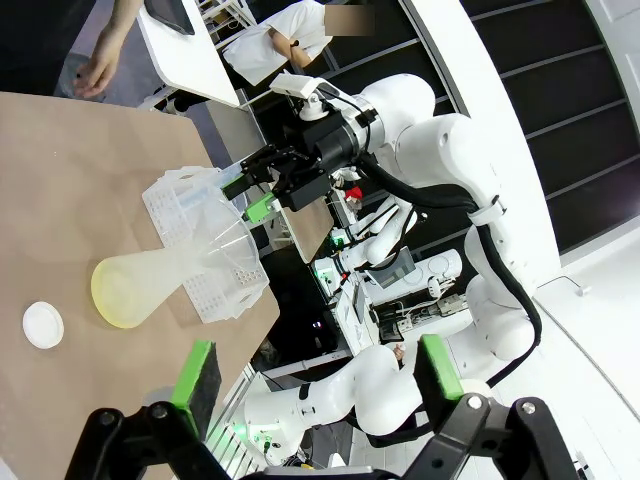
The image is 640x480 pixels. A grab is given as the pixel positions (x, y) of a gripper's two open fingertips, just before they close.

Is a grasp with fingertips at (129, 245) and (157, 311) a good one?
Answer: No

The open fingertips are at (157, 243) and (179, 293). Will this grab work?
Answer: Yes

